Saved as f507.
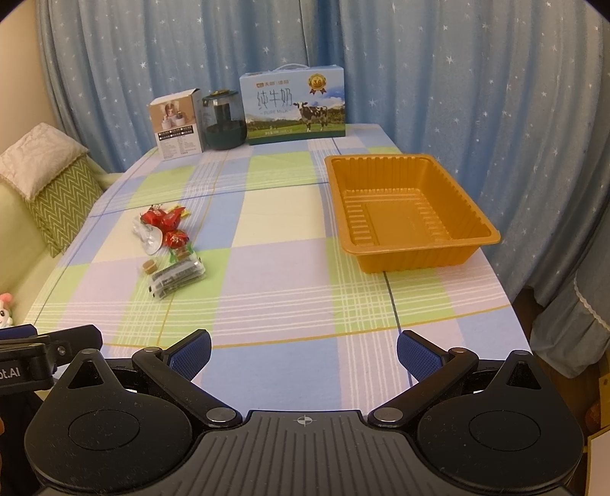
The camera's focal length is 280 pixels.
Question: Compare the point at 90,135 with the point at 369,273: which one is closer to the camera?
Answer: the point at 369,273

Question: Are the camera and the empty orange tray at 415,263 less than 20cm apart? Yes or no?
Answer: no

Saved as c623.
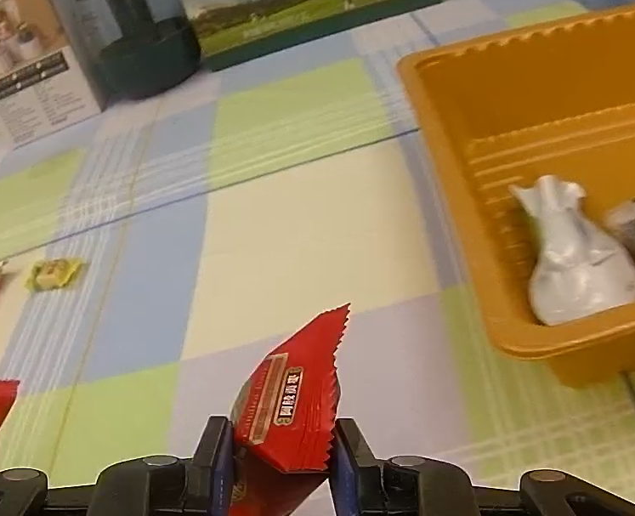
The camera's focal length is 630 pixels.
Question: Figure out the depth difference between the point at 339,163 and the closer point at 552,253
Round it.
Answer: approx. 18cm

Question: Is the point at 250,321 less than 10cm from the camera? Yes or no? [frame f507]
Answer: no

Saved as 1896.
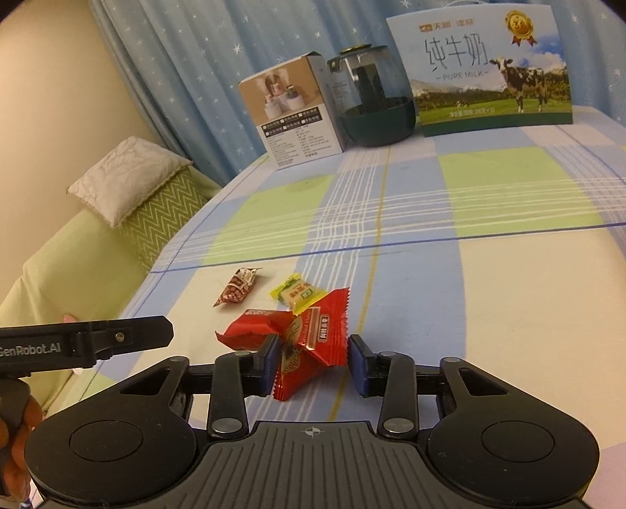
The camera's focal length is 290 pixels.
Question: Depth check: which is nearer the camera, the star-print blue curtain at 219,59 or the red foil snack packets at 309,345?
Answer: the red foil snack packets

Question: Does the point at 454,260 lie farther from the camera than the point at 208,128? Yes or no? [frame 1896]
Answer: no

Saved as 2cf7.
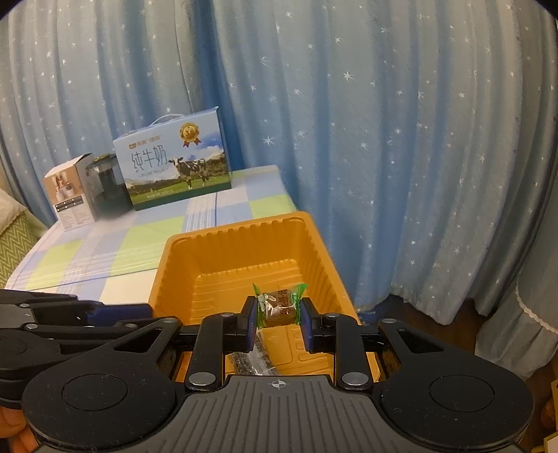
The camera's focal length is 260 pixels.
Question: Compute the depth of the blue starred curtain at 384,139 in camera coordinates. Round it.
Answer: approx. 72cm

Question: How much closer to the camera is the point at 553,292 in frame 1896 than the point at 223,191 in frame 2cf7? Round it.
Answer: 50cm

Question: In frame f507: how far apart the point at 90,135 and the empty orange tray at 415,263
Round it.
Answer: approx. 172cm

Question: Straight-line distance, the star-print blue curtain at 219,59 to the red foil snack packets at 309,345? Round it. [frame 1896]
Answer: approx. 113cm

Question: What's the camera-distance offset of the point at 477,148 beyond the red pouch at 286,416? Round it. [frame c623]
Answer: approx. 29cm

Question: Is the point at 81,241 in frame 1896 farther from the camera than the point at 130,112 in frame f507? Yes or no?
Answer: no

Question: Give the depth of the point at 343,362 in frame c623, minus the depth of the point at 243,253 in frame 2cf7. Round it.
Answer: -8cm

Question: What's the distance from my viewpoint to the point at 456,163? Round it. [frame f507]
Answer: approx. 88cm

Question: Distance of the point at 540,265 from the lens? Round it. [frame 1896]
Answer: approx. 16cm

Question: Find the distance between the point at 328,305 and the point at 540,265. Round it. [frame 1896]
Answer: approx. 16cm

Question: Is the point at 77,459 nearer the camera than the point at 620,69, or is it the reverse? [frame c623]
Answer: the point at 77,459

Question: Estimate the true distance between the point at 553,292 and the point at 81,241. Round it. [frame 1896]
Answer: approx. 136cm

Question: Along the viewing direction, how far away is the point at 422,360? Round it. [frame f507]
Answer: approx. 10cm

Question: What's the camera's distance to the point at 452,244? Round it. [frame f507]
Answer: approx. 31cm

